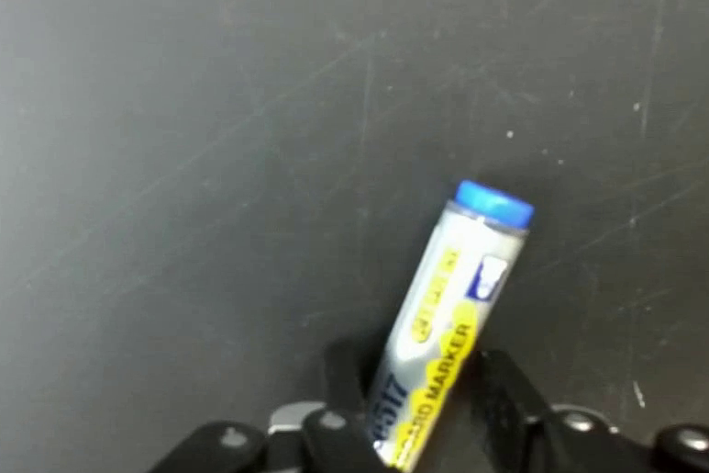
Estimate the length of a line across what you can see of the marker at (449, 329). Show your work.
Real size ~ 1.9 cm
Opposite edges: (402, 307), (475, 342)
Size in the image = sqrt((475 - 402)**2 + (342 - 307)**2) = 81 px
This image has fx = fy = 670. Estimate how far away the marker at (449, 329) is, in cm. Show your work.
Depth = focal length * real size / size in the image = 670 * 1.9 / 81 = 15.7 cm
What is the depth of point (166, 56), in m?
0.147
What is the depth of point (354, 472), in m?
0.104
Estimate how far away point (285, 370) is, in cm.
17.7
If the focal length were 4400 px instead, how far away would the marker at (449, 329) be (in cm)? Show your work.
Depth = focal length * real size / size in the image = 4400 * 1.9 / 81 = 103.2 cm
